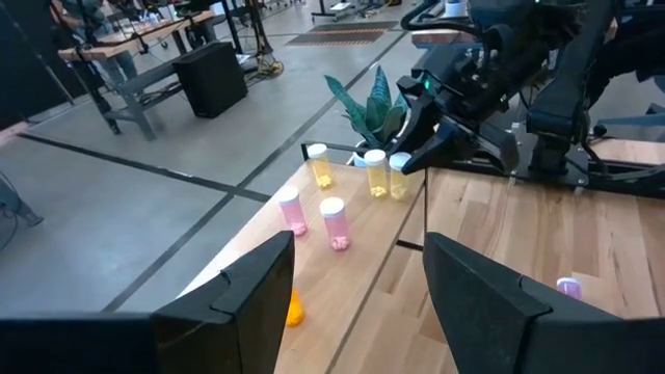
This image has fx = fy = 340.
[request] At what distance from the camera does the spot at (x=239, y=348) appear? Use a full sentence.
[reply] The spot at (x=239, y=348) has a depth from the camera of 5.8 cm.
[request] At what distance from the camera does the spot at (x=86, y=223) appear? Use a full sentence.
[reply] The spot at (x=86, y=223) has a depth from the camera of 227.3 cm.
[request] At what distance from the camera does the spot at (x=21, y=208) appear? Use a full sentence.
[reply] The spot at (x=21, y=208) has a depth from the camera of 235.3 cm.
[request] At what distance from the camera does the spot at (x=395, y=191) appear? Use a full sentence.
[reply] The spot at (x=395, y=191) has a depth from the camera of 45.5 cm.
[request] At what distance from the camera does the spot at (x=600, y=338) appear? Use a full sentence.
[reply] The spot at (x=600, y=338) has a depth from the camera of 4.6 cm.
